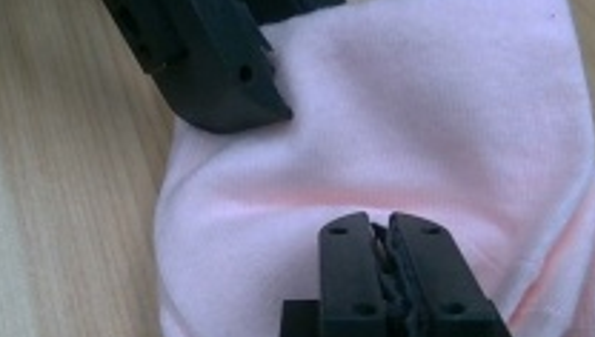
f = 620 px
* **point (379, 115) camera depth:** 99 millimeters
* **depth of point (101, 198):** 124 millimeters
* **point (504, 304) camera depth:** 90 millimeters
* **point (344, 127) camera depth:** 99 millimeters
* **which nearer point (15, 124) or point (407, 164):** point (407, 164)
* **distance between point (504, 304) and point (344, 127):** 36 millimeters
